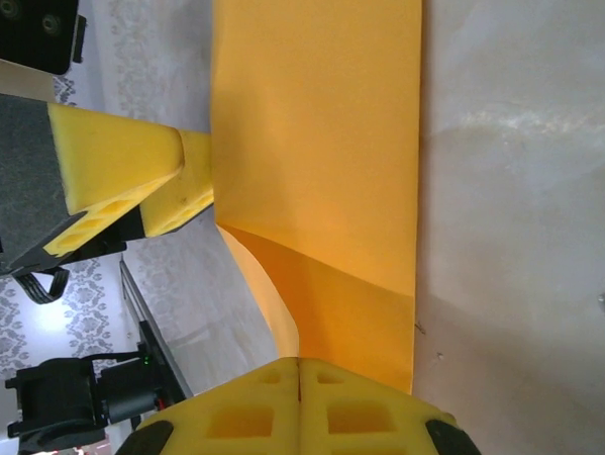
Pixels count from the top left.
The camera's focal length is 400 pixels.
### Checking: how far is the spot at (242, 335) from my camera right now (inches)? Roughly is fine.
It's roughly 9 in from the lens.

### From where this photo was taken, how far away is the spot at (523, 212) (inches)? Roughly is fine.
About 3 in from the camera.

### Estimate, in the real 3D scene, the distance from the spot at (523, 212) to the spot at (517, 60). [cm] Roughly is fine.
About 3 cm, straight-line.

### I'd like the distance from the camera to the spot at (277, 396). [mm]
Approximately 71 mm.

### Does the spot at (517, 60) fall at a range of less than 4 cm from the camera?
no

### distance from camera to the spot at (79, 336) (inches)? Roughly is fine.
Depth: 28 in.

